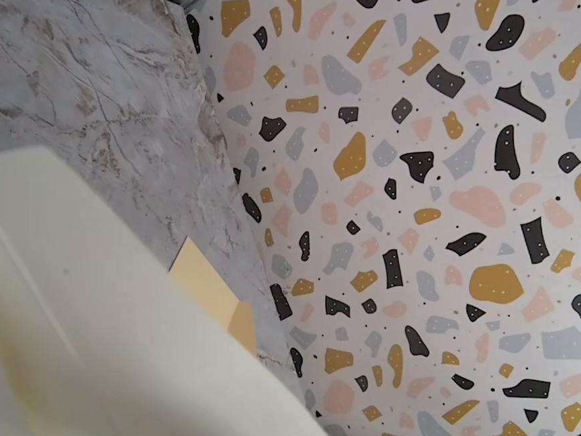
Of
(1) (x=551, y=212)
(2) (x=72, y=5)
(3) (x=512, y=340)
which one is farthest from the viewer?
(3) (x=512, y=340)

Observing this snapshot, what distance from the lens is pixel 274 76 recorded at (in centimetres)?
66.5

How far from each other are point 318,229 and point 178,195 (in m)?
0.222

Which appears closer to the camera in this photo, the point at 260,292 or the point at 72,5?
the point at 72,5

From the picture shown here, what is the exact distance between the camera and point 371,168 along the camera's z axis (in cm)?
63.2

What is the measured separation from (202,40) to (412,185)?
1.183 ft

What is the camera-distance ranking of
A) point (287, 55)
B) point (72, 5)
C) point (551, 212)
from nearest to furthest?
point (72, 5) < point (551, 212) < point (287, 55)

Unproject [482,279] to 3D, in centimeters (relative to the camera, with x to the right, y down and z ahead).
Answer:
(25.7, 8.0, 59.5)

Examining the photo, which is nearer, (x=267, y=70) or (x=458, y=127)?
(x=458, y=127)

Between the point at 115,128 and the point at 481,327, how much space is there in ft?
1.675

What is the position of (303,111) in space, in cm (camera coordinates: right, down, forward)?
(1.8, -13.2, 65.7)

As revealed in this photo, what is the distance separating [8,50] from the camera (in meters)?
0.406

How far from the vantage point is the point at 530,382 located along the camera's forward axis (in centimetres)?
58.6

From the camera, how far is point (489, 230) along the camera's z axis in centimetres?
58.3

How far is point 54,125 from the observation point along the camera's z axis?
42.2cm

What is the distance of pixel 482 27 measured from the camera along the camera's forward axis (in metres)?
0.559

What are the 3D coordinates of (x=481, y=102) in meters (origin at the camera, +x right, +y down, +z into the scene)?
(0.232, -0.126, 0.569)

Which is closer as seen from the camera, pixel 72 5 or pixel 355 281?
pixel 72 5

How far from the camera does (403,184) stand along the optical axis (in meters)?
0.618

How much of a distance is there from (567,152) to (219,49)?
18.72 inches

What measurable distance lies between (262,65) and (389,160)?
0.719 feet

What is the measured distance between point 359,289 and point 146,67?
389 millimetres

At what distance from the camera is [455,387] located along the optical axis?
628 millimetres
